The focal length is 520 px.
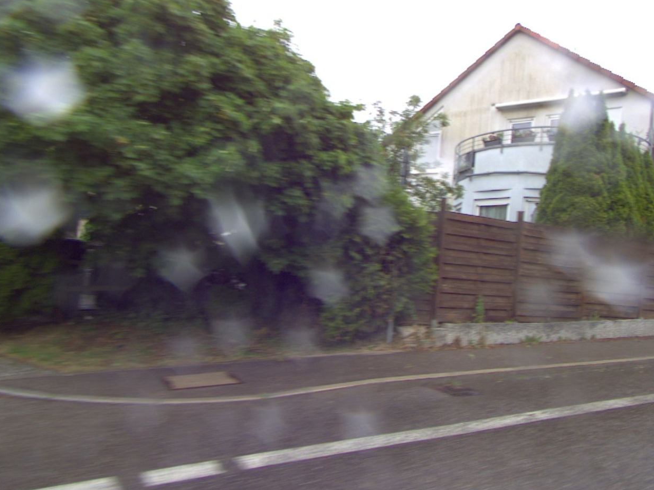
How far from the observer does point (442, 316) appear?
344 inches

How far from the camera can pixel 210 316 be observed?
800cm

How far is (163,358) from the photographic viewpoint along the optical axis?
6.64 m

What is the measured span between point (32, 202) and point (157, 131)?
68.6 inches

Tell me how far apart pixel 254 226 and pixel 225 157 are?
136cm

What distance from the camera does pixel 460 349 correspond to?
27.6 feet

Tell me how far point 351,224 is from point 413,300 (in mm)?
1820

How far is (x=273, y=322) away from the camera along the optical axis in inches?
328

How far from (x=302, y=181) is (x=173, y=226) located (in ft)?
5.68

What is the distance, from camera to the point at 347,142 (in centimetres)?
716

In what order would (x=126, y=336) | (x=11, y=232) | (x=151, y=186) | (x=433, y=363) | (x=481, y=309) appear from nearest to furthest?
(x=151, y=186)
(x=11, y=232)
(x=126, y=336)
(x=433, y=363)
(x=481, y=309)

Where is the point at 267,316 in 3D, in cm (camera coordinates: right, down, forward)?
(-98, 112, 838)

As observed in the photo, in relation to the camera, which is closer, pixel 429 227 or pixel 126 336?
pixel 126 336

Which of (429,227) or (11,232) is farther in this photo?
(429,227)

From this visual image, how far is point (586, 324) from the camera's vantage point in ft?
33.7

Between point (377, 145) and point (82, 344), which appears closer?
point (82, 344)

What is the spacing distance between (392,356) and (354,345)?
596 mm

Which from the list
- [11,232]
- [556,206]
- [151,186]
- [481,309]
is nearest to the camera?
[151,186]

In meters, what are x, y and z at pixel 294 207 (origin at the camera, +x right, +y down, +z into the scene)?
(-0.42, -0.45, 6.54)

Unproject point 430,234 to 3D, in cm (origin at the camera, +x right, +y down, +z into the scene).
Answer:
(169, -15, 856)

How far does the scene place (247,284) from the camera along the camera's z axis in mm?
8196

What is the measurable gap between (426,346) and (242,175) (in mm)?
4087

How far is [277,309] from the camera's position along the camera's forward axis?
8.48 meters
